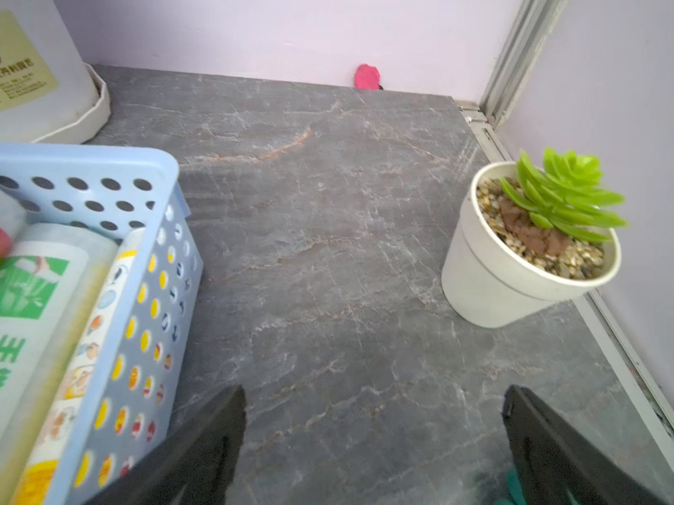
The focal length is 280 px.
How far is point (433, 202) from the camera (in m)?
0.29
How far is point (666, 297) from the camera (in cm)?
25.6
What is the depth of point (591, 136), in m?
0.33
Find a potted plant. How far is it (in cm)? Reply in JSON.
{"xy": [535, 249], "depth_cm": 16.5}
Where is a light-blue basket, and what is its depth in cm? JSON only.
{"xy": [124, 179], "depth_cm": 15.3}
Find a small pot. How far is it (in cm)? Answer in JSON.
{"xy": [495, 288], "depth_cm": 17.2}
